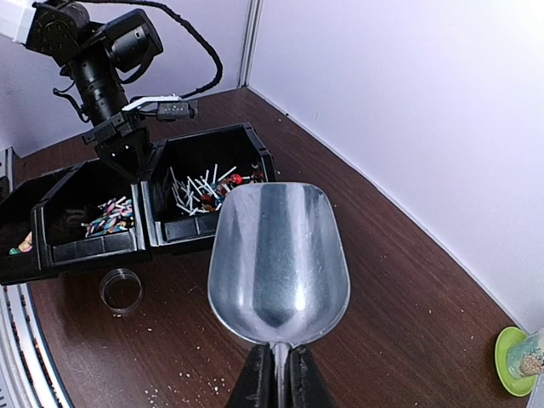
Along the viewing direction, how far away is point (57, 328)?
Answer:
0.304 metres.
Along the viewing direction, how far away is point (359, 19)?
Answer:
0.523 metres.
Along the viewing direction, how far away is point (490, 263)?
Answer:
0.491 metres.
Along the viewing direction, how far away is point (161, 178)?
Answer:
0.294 metres.
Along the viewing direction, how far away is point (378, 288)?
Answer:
0.464 metres.
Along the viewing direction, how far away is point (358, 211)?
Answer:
0.581 metres.
